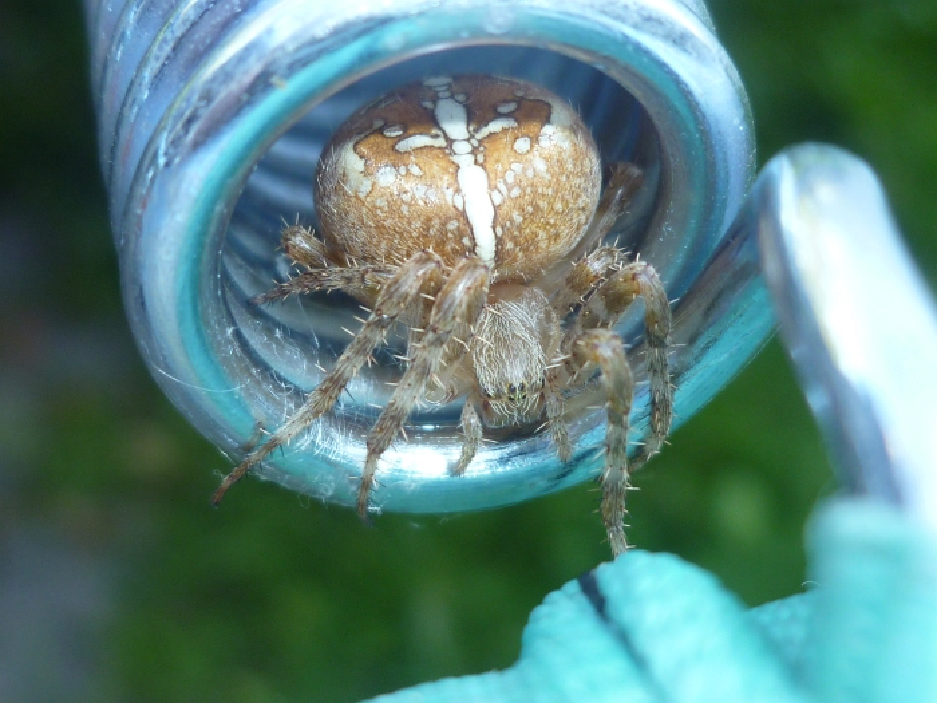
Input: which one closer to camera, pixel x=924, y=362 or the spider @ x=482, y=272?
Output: pixel x=924, y=362
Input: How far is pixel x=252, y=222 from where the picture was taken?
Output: 6.0 cm
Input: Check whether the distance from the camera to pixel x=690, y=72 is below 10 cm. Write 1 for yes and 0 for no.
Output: 1
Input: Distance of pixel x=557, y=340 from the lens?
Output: 6.4 cm
